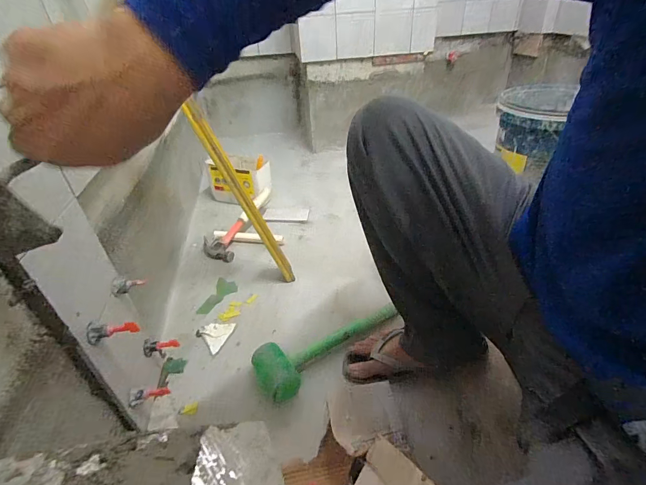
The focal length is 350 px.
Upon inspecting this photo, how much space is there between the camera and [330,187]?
1360 millimetres

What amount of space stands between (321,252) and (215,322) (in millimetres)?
375

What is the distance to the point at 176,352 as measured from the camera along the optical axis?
73.7 cm

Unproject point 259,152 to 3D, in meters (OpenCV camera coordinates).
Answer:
(-0.370, -0.523, 2.025)

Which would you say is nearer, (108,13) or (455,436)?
(108,13)

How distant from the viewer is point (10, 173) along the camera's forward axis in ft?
0.883

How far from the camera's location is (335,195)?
4.257 ft

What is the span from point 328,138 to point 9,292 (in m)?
1.374

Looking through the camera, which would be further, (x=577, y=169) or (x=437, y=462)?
(x=437, y=462)

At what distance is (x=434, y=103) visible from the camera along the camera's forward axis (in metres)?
2.216

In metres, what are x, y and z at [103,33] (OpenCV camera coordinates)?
(-0.132, -0.126, 0.211)

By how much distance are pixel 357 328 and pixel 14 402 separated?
540 millimetres

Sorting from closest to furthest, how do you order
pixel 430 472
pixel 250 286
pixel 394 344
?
1. pixel 430 472
2. pixel 394 344
3. pixel 250 286

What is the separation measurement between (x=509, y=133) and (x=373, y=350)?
828 millimetres

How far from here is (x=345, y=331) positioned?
733mm

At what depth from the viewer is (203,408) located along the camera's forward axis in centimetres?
63.9

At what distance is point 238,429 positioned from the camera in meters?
0.209

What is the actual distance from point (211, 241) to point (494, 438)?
85.3cm

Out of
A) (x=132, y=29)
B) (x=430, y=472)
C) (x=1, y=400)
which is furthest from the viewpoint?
(x=430, y=472)

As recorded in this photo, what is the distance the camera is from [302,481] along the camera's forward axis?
0.517m

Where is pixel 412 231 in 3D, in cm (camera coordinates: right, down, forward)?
(12.3, -1.5, 48.1)

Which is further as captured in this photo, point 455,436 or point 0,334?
point 455,436

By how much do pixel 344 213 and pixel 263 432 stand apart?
1005 mm
